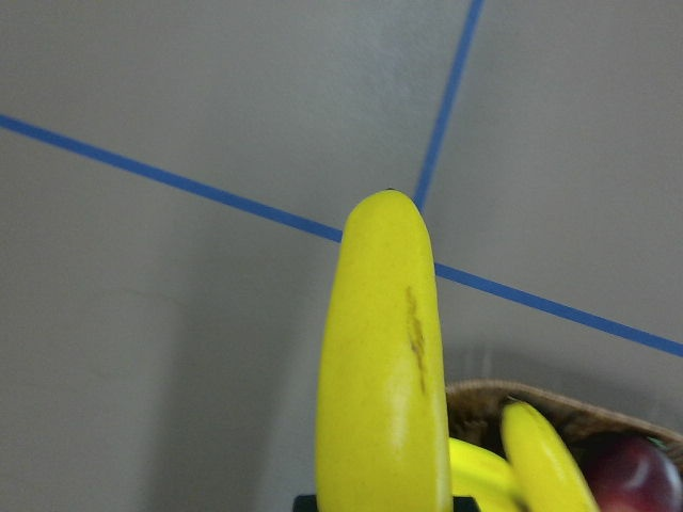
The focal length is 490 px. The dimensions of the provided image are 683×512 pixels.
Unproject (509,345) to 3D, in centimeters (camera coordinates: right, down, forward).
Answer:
(13.6, 7.4, 40.0)

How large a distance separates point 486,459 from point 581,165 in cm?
25.1

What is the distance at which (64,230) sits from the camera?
1.369 ft

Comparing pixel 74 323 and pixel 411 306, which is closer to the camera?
pixel 411 306

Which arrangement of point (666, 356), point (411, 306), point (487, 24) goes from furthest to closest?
point (487, 24) > point (666, 356) > point (411, 306)

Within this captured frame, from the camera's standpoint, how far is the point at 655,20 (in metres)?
0.428

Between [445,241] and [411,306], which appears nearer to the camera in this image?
[411,306]

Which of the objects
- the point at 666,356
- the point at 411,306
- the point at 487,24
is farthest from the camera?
the point at 487,24

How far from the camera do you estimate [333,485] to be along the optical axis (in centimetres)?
12.8

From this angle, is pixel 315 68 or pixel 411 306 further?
pixel 315 68

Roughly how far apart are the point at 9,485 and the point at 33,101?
12.75 inches

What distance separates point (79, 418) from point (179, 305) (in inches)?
4.78

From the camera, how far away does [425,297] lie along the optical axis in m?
0.151

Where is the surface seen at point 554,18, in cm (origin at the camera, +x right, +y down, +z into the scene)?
(18.6, -20.6, 42.9)

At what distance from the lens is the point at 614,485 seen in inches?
13.25

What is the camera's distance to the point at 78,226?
0.417 meters

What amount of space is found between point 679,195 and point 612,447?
0.707 ft

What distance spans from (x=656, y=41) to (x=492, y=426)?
35.8 cm

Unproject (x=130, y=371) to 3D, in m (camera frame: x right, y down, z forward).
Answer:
(-0.173, 0.096, 0.404)

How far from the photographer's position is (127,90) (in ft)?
1.410

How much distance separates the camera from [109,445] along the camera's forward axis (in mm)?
397

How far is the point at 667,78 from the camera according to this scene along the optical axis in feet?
1.384

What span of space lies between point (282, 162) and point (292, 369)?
174 millimetres
